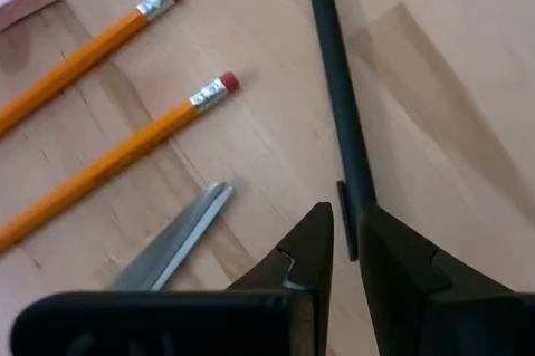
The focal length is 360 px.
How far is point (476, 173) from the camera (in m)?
0.138
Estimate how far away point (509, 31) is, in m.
0.151
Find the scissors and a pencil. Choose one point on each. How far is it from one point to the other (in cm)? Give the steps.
Scissors: at (145, 276), depth ≈ 12.8 cm
Pencil: at (135, 147), depth ≈ 13.7 cm
Gap in the image plane ≈ 4.7 cm
Depth gap = 13.7 - 12.8 = 0.9 cm
Straight-line distance = √(gap in the image plane² + depth gap²) = √(4.7² + 0.9²) = 4.8 cm
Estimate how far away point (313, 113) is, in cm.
14.3
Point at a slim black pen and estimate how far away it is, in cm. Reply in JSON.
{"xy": [356, 192], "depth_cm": 13.2}
